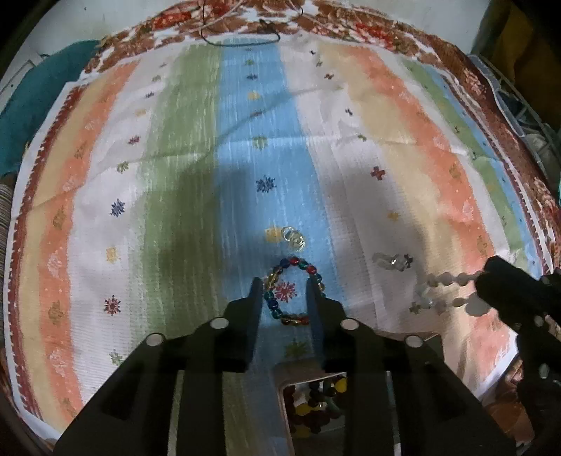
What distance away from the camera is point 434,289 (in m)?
0.207

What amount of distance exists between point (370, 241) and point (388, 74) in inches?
17.63

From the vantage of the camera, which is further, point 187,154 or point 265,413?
point 187,154

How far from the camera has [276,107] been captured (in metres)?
0.274

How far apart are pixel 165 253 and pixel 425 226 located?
0.306 metres

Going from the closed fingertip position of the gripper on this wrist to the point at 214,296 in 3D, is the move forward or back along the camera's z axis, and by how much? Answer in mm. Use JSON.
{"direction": "forward", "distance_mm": 55}

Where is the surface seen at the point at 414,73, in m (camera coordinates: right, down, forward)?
(0.377, -0.458, 0.410)

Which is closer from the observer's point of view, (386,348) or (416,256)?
(386,348)

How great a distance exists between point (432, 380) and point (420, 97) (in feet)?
1.828

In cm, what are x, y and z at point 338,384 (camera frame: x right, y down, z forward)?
(4.6, 13.2, 14.8)

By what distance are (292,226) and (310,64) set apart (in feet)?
1.144

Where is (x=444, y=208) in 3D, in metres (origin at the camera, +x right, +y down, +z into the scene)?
(0.237, -0.035, 0.254)

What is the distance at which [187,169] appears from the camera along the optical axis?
230 mm

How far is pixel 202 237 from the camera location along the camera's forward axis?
8.09 inches

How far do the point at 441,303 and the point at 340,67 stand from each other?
0.460m

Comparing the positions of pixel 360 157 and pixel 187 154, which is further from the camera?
pixel 360 157

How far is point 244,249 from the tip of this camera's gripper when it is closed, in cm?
8.7

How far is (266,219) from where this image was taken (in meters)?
0.221

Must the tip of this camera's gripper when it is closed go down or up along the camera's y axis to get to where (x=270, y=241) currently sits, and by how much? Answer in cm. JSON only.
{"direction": "up", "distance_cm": 2.5}

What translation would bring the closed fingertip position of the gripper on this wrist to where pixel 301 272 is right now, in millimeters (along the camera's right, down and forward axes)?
(17, 5, 76)

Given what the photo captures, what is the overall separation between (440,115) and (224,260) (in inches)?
21.36

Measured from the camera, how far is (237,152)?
0.244m

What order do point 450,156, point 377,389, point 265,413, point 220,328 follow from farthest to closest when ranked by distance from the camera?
point 450,156, point 265,413, point 220,328, point 377,389

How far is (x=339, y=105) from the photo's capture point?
288 millimetres

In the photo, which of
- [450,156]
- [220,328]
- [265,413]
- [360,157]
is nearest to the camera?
[220,328]

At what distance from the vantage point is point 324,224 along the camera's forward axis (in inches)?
8.84

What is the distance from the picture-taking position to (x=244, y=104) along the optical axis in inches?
10.83
